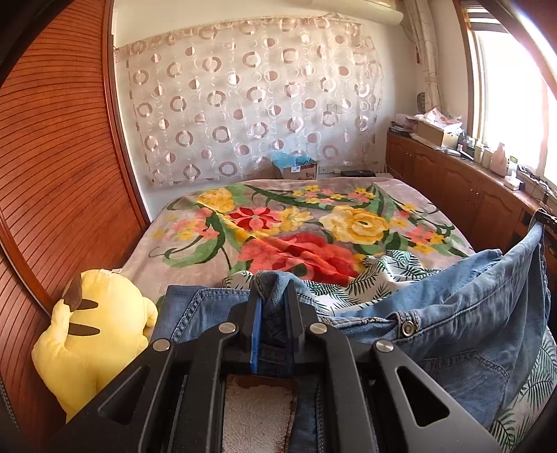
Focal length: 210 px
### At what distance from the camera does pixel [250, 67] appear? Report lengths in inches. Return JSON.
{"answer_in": 51}

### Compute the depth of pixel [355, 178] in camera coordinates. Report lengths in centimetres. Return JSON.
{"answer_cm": 124}

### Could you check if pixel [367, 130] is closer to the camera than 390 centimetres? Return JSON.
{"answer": true}

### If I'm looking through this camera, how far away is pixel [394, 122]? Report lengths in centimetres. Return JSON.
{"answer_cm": 158}

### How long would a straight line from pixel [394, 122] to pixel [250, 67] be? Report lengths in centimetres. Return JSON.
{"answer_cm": 136}

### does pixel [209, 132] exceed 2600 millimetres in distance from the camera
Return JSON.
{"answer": false}

